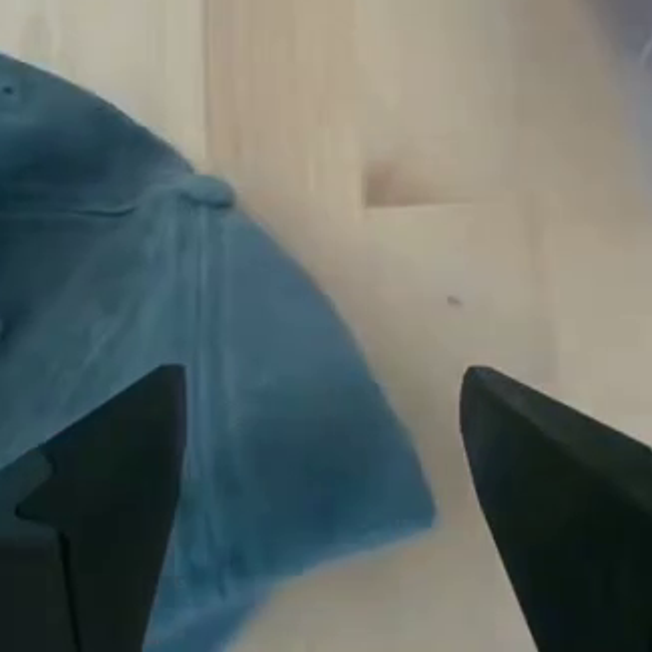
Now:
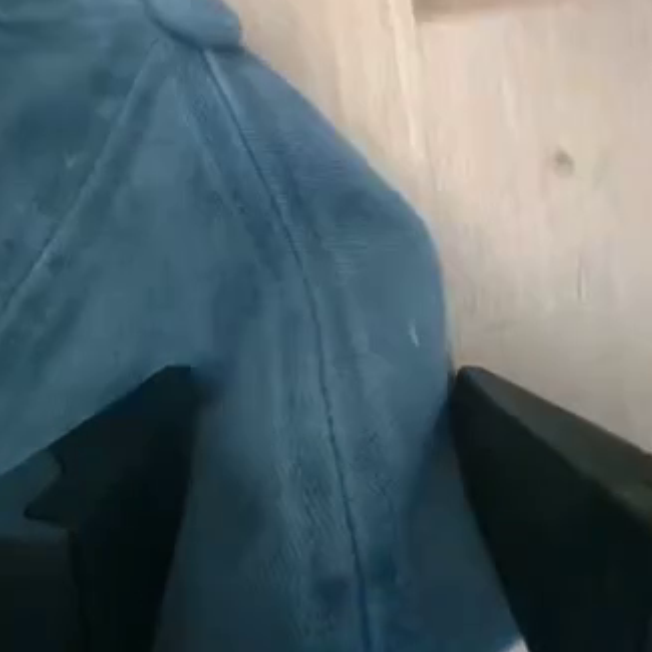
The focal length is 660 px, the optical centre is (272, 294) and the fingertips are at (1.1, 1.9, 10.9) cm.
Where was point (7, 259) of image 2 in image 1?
[79, 345]
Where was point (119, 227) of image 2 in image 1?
[147, 322]
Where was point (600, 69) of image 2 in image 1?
[482, 245]
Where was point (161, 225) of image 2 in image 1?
[172, 319]
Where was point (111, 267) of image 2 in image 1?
[137, 347]
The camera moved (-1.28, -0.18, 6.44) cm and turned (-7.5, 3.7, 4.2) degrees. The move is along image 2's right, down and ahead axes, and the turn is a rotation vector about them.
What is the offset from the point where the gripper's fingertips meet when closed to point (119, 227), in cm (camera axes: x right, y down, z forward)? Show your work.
In image 1: (147, 322)
Lens distortion: small
Without the rotation = (147, 322) rotated by (7.5, -3.7, -4.2) degrees = (101, 246)
Parallax in y = 246 - 227 = 19 px
Pixels from centre = 246 - 294 = -48 px
Depth = (focal length × move down - pixels from centre × move ahead) / parallax = (660 × (-0.18) - (-48) × 6.44) / 19 = (-118.8 - (-309.12)) / 19 = 190.32 / 19 = 10.0 cm
Right of the camera = (x - centre x) × depth / focal length = (119 - 272) × 10.0 / 660 = -2.3 cm
Down from the camera = (y - centre y) × depth / focal length = (227 - 294) × 10.0 / 660 = -1.0 cm
From the fingertips = (right, down, depth) - fingertips = (-2.3, -1.0, 10.0) - (1.1, 1.9, 10.9) = (-3.4, -2.9, -0.9) cm
Is that point where the fingertips would close? no
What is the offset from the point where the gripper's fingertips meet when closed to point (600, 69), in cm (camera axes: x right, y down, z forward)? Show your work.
In image 1: (482, 245)
Lens distortion: small
Without the rotation = (482, 245) rotated by (7.5, -3.7, -4.2) degrees = (432, 145)
Parallax in x = 432 - 600 = -168 px
Pixels from centre = 432 - 272 = 160 px
Depth = (focal length × move right - pixels from centre × move ahead) / parallax = (660 × (-1.28) - 160 × 6.44) / (-168) = (-844.8 - 1030.4) / (-168) = -1875.2 / (-168) = 11.2 cm
Right of the camera = (x - centre x) × depth / focal length = (600 - 272) × 11.2 / 660 = 5.6 cm
Down from the camera = (y - centre y) × depth / focal length = (69 - 294) × 11.2 / 660 = -3.8 cm
From the fingertips = (right, down, depth) - fingertips = (5.6, -3.8, 11.2) - (1.1, 1.9, 10.9) = (4.5, -5.7, 0.3) cm
Is that point where the fingertips would close? no
